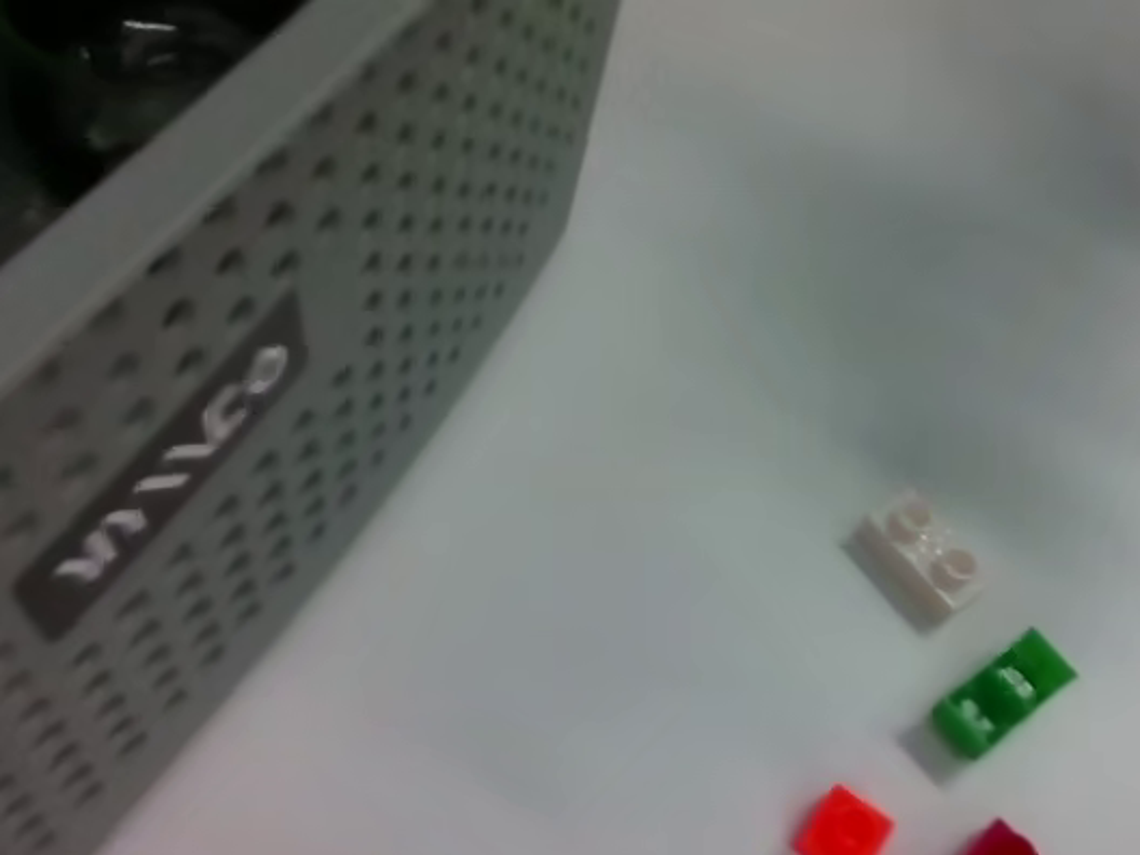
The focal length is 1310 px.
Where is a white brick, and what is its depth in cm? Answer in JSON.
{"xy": [923, 555], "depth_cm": 31.8}
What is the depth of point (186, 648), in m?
0.228
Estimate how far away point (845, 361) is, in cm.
35.0
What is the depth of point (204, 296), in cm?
17.0
